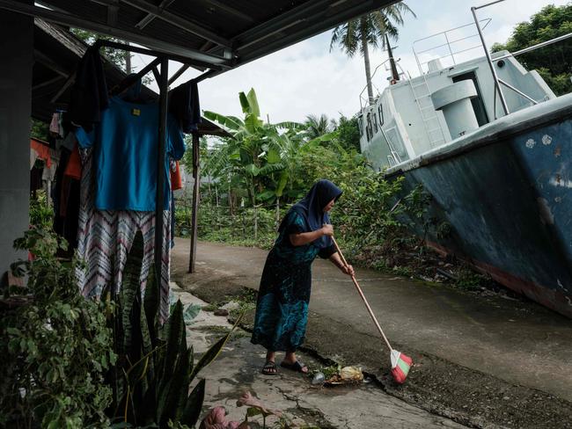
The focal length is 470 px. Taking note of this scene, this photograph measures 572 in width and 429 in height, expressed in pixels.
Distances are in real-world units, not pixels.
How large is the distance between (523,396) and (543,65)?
20889 mm

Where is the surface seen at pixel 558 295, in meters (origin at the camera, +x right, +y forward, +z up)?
(2.68, 4.67, -0.80)

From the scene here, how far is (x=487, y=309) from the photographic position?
16.9 feet

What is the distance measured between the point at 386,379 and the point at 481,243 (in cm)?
299

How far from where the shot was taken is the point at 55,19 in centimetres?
258

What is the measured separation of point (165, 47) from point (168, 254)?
145cm

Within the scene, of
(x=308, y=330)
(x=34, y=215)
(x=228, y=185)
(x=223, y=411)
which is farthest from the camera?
(x=228, y=185)

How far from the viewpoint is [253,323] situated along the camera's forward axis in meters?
4.98

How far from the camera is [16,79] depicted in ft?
8.93

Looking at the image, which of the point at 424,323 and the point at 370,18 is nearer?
the point at 424,323

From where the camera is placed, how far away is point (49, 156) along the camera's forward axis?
330 inches

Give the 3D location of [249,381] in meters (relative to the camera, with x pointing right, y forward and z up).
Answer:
(-0.27, 3.45, -1.21)

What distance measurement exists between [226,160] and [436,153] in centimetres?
1035

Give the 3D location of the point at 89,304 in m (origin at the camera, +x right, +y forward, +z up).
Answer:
(-0.74, 1.78, -0.34)

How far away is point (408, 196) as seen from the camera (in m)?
7.17

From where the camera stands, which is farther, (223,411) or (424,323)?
(424,323)

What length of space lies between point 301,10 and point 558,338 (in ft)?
11.4

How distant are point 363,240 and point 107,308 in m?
6.94

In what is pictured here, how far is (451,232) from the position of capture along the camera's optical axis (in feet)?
21.7

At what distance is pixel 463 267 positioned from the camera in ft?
22.0

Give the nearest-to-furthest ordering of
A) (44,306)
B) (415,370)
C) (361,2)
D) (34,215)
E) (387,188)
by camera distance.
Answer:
(44,306) → (361,2) → (415,370) → (34,215) → (387,188)

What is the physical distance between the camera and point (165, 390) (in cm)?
213
